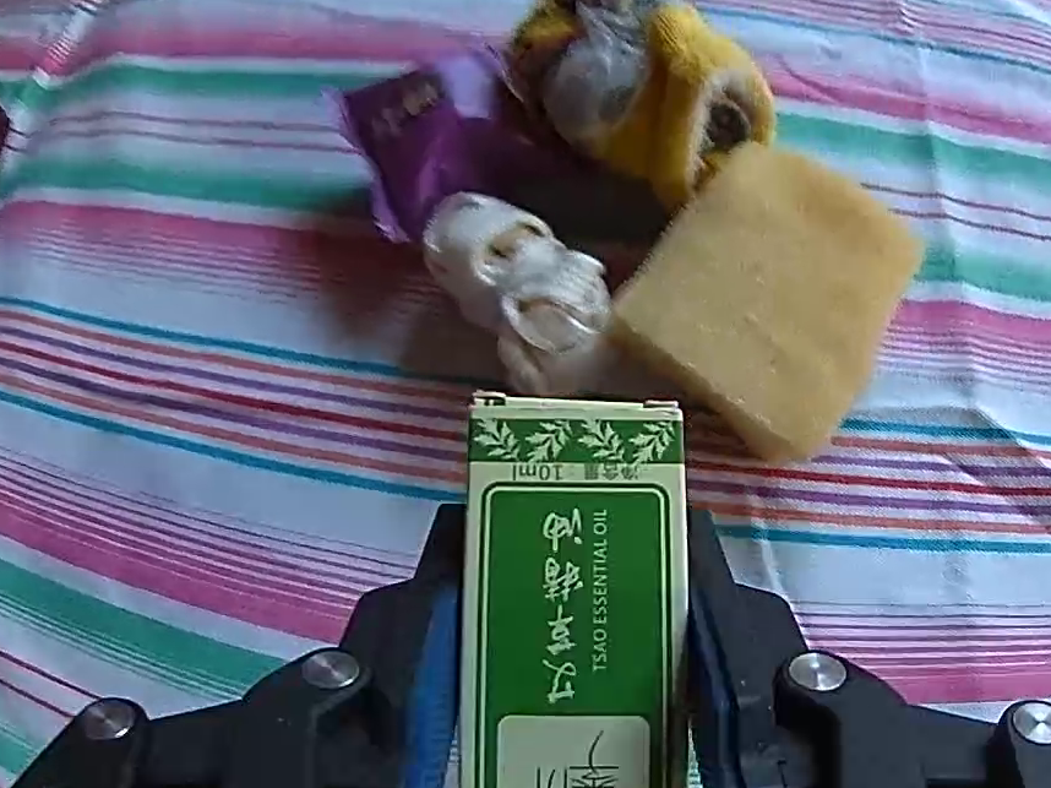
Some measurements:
<question>In a selfie-style mirrored version of this photo, is the yellow rectangular foam sponge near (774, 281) on the left side?</question>
<answer>Yes.</answer>
<question>Was the camera aimed too far left to have the yellow rectangular foam sponge centred?</question>
<answer>Yes.</answer>
